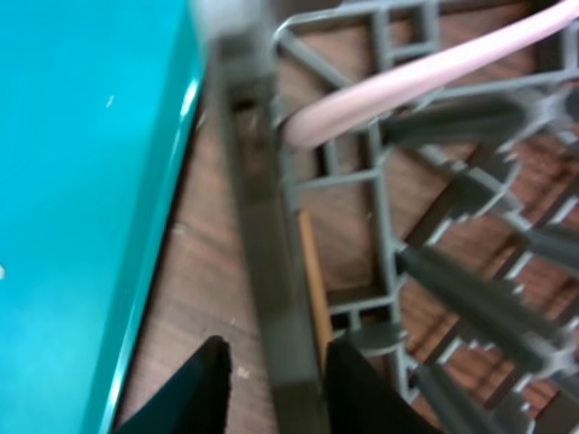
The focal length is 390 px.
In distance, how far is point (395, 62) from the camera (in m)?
0.165

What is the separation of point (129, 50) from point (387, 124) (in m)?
0.108

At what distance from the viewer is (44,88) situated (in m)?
0.154

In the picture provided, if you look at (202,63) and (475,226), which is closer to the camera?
(202,63)

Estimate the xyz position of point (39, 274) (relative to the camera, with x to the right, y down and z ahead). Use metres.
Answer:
(-0.109, 0.025, 0.165)

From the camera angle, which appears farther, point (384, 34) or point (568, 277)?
point (568, 277)

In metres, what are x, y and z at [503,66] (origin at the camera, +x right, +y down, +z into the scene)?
(0.091, -0.064, 0.167)

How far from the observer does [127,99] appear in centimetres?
15.7

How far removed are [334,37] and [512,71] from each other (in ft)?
0.254

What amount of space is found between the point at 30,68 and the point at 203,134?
7.3 centimetres

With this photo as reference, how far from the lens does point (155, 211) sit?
0.525 feet

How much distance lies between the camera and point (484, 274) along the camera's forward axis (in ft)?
0.600

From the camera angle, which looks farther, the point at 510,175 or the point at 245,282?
the point at 245,282

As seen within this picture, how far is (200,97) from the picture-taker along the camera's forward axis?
161 millimetres

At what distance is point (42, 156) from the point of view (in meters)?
0.158

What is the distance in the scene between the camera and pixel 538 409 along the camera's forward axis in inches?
7.59

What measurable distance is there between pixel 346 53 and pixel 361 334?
0.393 feet
